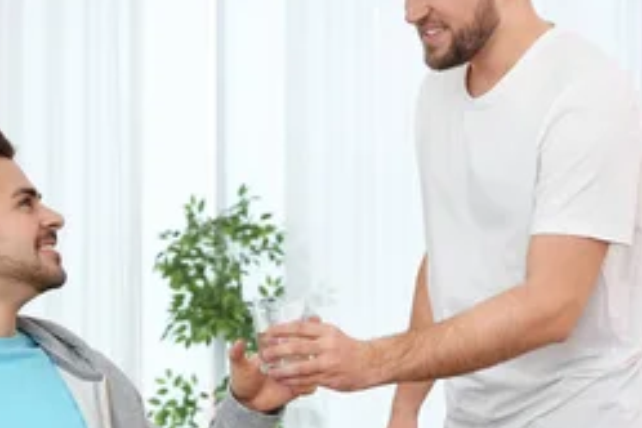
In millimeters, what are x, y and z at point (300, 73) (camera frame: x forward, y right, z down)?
(5900, -70, -462)

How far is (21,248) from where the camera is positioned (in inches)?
87.2

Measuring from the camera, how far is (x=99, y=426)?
2.18 metres

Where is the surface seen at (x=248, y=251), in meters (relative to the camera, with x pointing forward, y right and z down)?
(5.80, -0.23, 0.12)

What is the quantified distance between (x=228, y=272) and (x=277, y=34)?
0.88 m

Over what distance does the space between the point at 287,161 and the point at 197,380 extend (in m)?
0.78

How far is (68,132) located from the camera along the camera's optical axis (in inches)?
235

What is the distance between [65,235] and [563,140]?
4.03m

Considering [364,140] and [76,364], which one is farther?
[364,140]

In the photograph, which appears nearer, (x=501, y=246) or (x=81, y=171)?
(x=501, y=246)

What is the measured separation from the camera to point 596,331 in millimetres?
2117

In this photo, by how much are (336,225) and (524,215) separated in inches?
146

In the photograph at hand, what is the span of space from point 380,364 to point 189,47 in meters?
4.19

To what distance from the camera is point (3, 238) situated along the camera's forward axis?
7.27 ft

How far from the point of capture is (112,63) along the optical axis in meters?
5.97

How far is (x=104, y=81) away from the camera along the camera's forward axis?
19.6ft

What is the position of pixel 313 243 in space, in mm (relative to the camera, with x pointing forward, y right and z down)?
(5844, -26, 97)

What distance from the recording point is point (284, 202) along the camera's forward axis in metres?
5.86

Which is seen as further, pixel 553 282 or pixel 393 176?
pixel 393 176

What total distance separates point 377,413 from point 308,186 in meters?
0.78

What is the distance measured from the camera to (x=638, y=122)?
6.94ft
